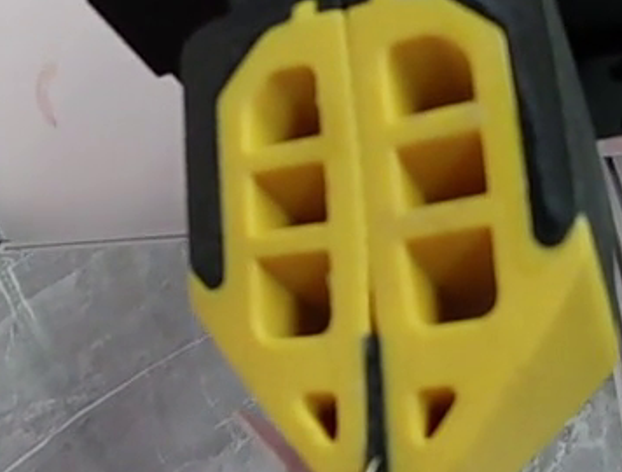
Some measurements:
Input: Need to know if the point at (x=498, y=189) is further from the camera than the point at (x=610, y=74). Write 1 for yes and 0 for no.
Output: 0
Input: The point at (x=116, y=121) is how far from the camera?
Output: 0.772 m
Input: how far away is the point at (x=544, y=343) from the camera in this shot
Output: 0.075 m
